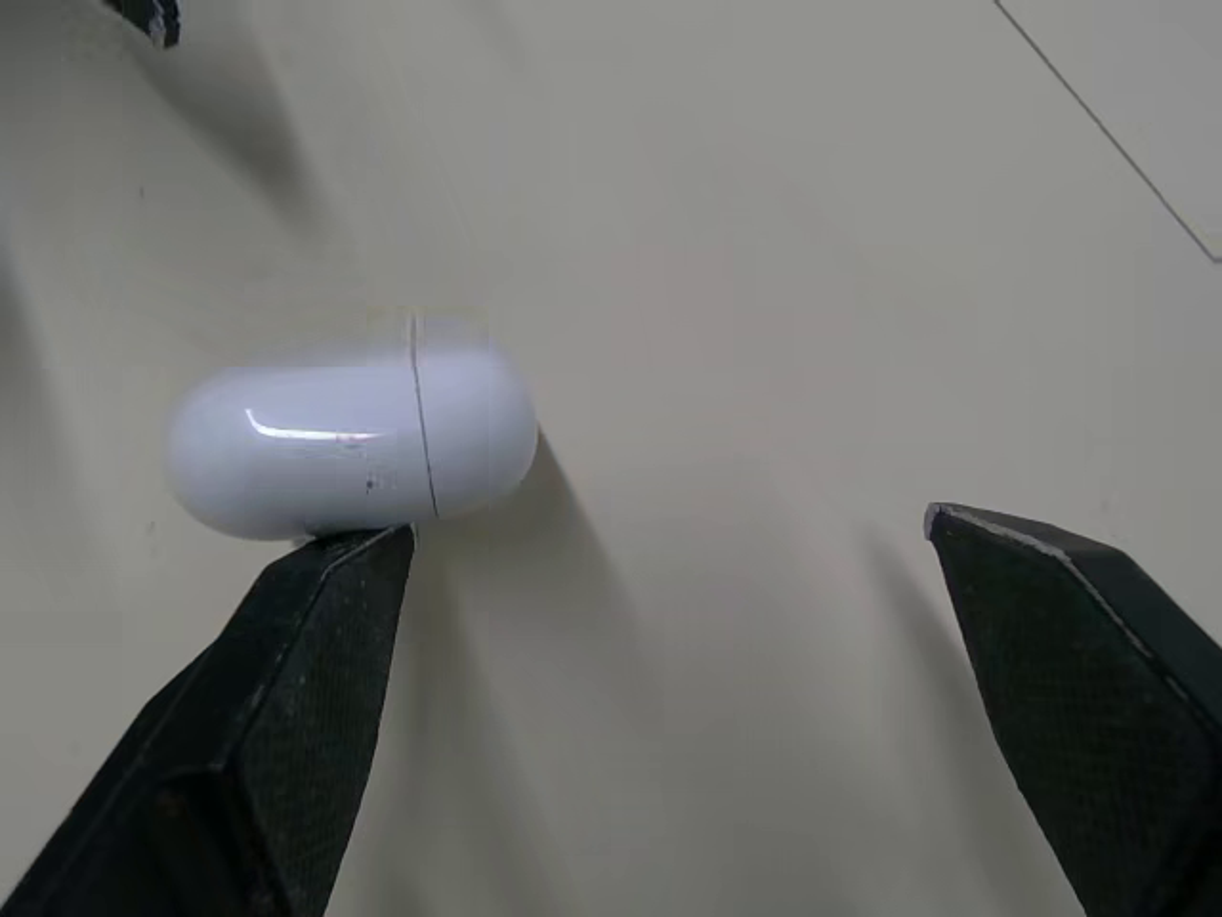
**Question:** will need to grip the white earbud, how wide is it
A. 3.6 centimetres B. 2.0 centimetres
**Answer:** B

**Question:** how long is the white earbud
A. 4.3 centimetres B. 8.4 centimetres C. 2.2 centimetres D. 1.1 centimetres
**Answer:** A

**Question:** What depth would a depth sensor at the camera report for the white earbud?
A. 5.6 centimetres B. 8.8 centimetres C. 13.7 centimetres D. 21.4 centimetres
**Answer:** B

